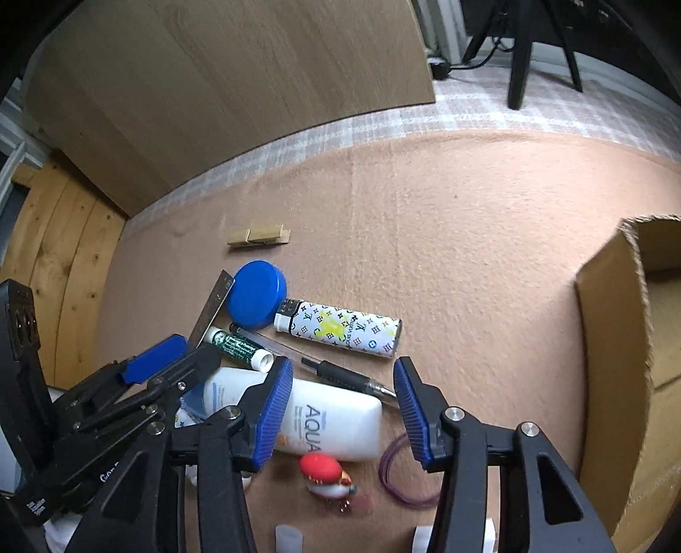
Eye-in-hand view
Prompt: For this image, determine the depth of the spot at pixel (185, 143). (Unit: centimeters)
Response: about 25.7 cm

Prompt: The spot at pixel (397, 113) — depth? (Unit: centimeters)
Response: about 21.0 cm

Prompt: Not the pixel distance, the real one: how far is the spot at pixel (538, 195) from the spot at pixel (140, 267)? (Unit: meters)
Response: about 0.472 m

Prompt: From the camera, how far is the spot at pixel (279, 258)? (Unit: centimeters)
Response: about 20.2 cm

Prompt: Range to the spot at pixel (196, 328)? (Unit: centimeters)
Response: about 20.1 cm

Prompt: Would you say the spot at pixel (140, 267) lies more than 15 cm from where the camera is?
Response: yep

